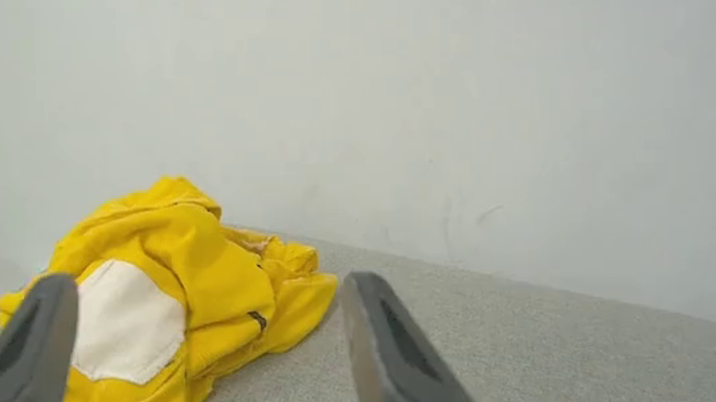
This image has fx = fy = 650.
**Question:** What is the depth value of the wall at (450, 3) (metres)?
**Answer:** 0.617 m

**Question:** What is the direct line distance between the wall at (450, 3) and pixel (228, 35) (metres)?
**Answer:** 0.222 m

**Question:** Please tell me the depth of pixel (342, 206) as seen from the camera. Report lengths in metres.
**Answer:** 0.711 m

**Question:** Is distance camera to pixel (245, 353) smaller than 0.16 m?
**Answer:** no

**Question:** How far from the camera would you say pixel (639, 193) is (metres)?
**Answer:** 0.633 m

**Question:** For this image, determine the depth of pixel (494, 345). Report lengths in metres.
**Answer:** 0.412 m

